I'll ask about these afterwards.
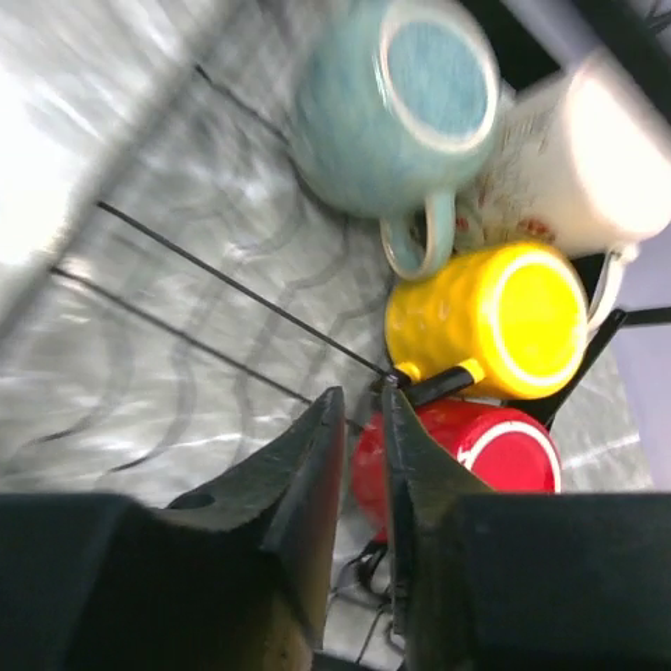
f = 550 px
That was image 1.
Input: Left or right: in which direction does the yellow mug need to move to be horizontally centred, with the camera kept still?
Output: left
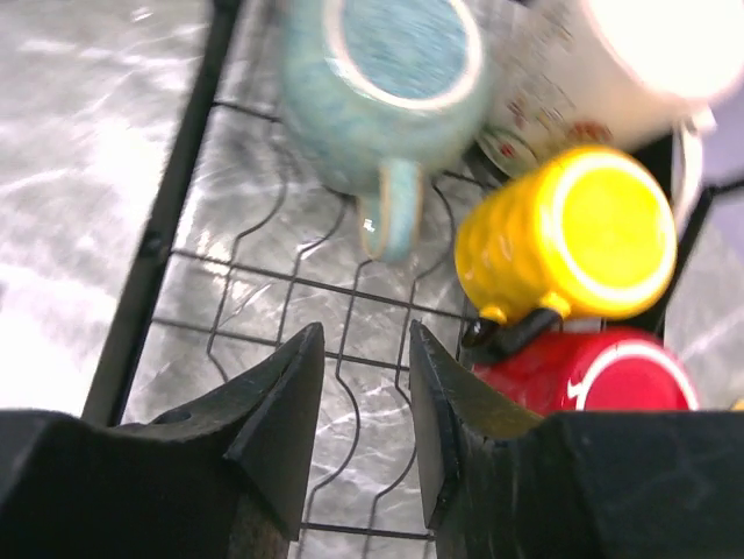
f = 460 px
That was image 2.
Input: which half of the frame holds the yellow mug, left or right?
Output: right
